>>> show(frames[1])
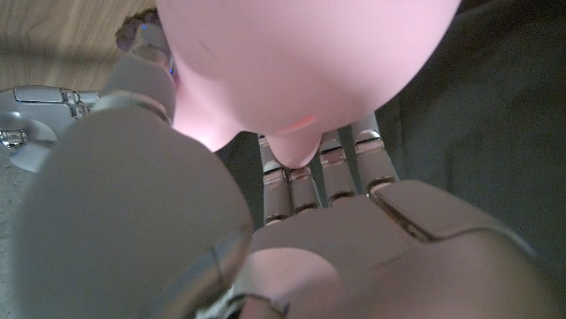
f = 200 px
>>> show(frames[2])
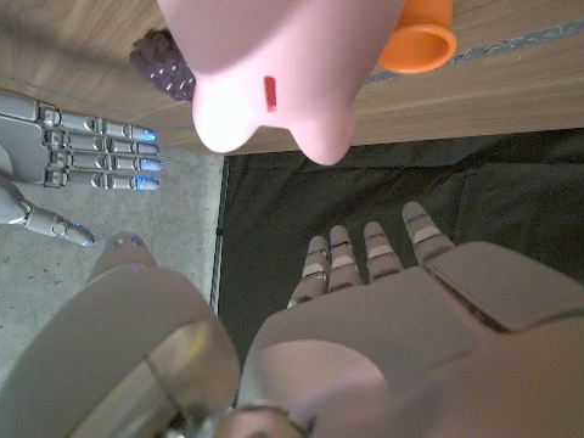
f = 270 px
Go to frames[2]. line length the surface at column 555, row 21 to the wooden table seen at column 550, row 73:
9.0 centimeters.
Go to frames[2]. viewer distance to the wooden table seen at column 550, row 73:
27.9 centimeters.
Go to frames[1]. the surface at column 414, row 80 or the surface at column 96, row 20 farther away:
The surface at column 414, row 80.
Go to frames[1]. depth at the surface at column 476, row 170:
45.9 centimeters.
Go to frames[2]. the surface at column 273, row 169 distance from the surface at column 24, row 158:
61.0 centimeters.
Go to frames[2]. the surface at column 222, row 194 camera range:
104.8 centimeters.
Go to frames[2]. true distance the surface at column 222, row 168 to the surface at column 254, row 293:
46.4 centimeters.
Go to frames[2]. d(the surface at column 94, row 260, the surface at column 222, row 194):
44.3 centimeters.
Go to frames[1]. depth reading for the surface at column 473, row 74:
43.4 centimeters.
